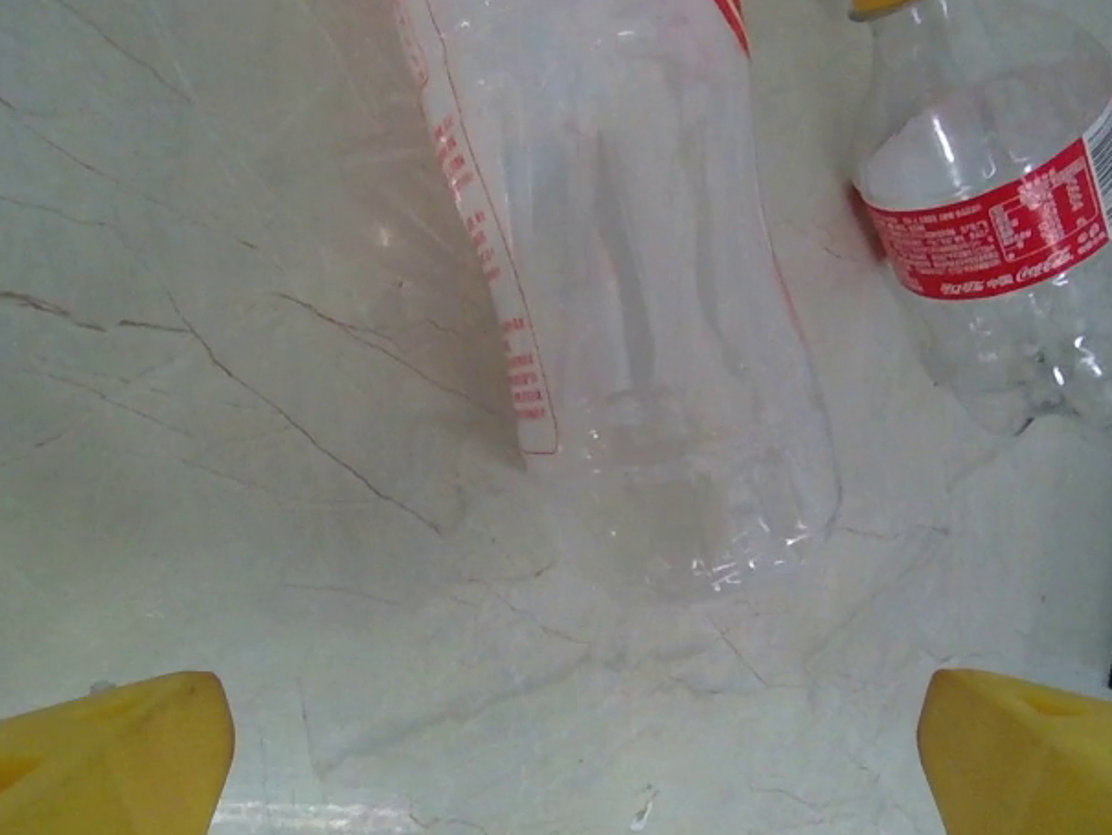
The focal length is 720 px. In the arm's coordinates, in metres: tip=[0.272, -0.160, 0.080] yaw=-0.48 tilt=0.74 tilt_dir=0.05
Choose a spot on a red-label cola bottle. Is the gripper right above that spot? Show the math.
Red-label cola bottle: pixel (1021, 214)
Going straight down, the gripper lands at: (377, 592)
Gap right in the picture ≈ 0.144 m
Gap up in the picture ≈ 0.079 m
Picture right, in the arm's axes = (cos(yaw), sin(yaw)) = (cos(-0.48), sin(-0.48)) = (0.887, -0.462)
Picture up, in the arm's axes = (-sin(yaw), cos(yaw)) = (0.462, 0.887)
Move = gap right × picture right + gap up × picture up = 0.144 × (0.887, -0.462) + 0.079 × (0.462, 0.887) = (0.164, 0.004) m
New position = tip + move = (0.272, -0.160) + (0.164, 0.004) = (0.436, -0.156) m
Length of the move = √(0.164² + 0.004²) = 0.164 m
Lined up (within 0.02 m)? 0.164 ≥ 0.02, so no
